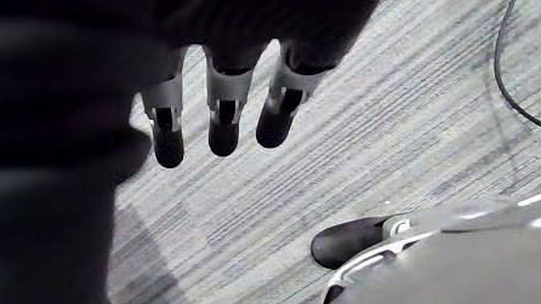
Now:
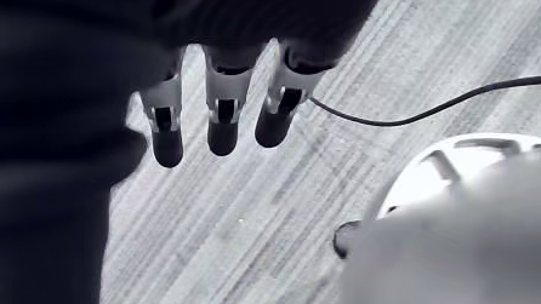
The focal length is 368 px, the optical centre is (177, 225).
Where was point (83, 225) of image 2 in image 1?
on the gripper
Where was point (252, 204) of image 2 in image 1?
[415, 187]
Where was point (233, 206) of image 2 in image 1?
[390, 184]
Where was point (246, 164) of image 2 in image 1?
[423, 141]
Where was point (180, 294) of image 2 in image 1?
[295, 258]
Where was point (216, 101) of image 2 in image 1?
on the gripper
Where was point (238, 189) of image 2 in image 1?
[402, 167]
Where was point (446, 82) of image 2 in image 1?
out of view
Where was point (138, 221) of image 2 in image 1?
[274, 170]
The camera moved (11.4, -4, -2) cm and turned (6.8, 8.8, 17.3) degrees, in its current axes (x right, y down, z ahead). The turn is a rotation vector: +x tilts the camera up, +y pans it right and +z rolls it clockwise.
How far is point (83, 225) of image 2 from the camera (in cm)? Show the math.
Match in image 1: it moves with the camera, so can't triangulate
Depth by eye ≈ 6.1 cm
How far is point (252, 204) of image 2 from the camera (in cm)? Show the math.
Match in image 1: (415, 187)
Lens distortion: small
Without the rotation = (415, 187) rotated by (-6.8, -8.8, -17.3) degrees = (326, 177)
Shift in x = 326 − 252 = 74 px
Pixels from centre = 326 − 177 = 149 px
Depth = (focal length × move right − pixels from centre × move ahead) ÷ shift = (368 × 11.4 − 149 × (-2)) ÷ 74 = (4195.2 − (-298)) ÷ 74 = 4493.2 ÷ 74 = 60.7 cm
